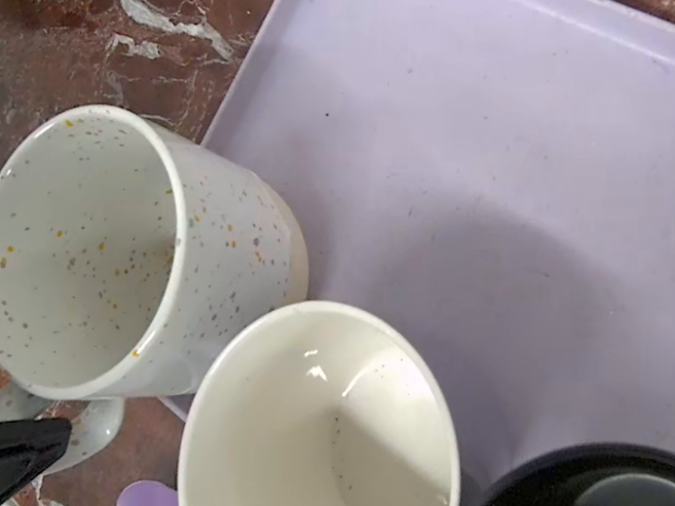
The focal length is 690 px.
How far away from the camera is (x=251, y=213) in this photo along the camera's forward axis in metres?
0.254

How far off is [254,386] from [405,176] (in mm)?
109

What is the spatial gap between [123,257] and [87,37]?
0.476 feet

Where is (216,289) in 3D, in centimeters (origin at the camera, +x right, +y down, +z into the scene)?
(-3.8, 1.1, 23.2)

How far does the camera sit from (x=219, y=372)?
0.703 feet

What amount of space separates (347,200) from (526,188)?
78mm

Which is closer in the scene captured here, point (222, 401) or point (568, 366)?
point (222, 401)

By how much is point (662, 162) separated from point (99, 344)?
22.4cm

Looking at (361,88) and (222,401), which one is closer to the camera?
(222,401)

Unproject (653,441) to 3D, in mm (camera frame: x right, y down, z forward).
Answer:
(110, 61, 234)

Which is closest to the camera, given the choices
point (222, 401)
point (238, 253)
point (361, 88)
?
point (222, 401)

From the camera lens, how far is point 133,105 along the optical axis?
371 mm

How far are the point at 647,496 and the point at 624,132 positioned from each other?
12.2 cm

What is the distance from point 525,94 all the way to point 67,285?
0.635ft

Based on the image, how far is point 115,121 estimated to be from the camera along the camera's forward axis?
0.243m

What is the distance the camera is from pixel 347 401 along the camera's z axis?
279 millimetres

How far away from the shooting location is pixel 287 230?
0.277 meters

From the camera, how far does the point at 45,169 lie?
26.3cm

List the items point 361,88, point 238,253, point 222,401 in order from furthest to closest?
point 361,88 > point 238,253 > point 222,401

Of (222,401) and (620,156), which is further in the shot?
(620,156)

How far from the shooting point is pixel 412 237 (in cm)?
28.6

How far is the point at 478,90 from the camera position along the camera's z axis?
282 millimetres

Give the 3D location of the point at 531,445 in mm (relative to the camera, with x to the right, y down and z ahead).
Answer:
(72, 66, 253)
